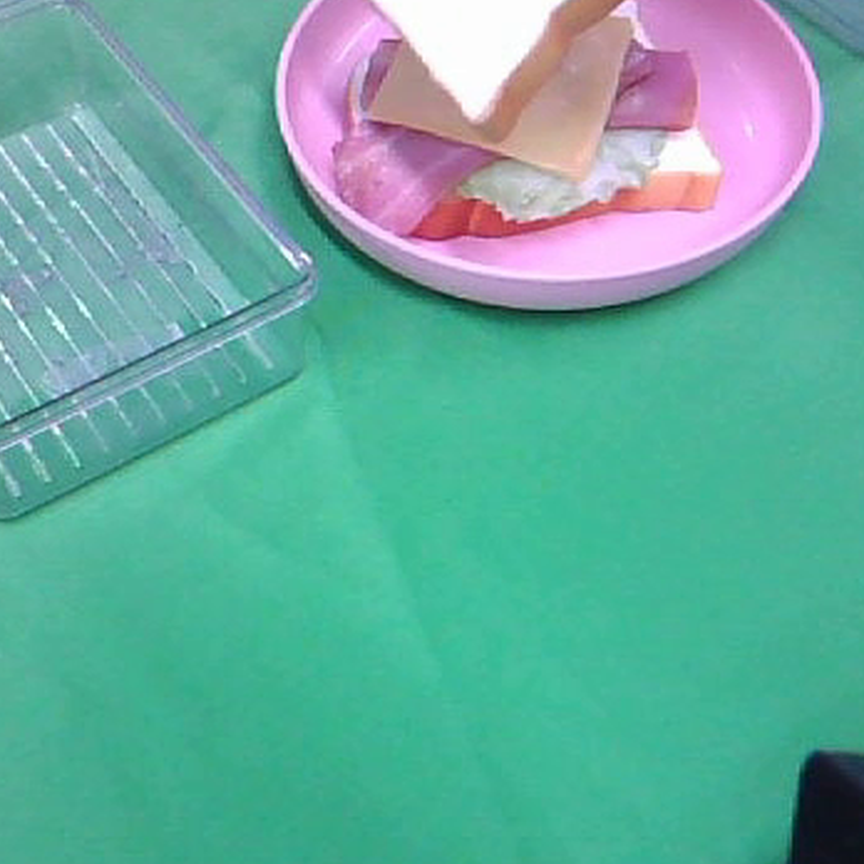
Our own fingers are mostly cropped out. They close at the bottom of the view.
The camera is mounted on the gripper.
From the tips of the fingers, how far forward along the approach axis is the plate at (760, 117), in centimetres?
Approx. 41.5 centimetres.
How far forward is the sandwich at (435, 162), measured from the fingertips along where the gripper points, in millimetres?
Around 372 millimetres forward.
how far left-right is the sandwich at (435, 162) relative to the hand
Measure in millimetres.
Best guess: 27 millimetres right.
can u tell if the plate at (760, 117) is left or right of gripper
Hmm, right.
